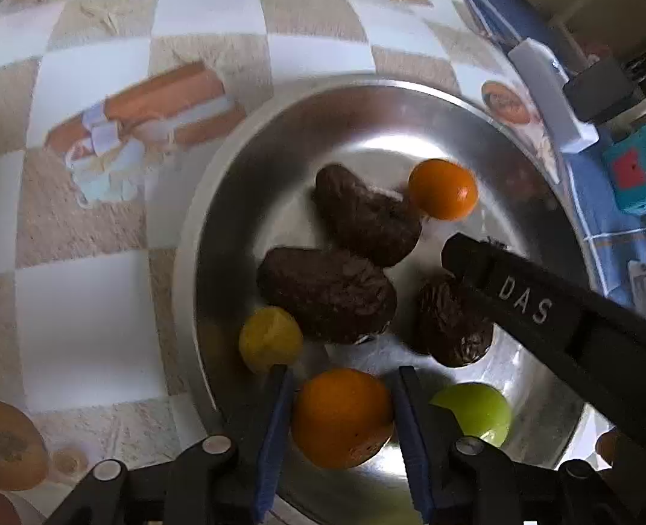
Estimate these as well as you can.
the spot at x=185, y=483 z-depth: 2.3 inches
the spot at x=225, y=328 distance from lens: 5.3 inches
closest between the spot at x=310, y=435 and the spot at x=616, y=206: the spot at x=310, y=435
deeper object, the spot at x=484, y=127 vs the spot at x=51, y=70: the spot at x=484, y=127
distance the spot at x=185, y=483 to the spot at x=121, y=291: 4.0 inches
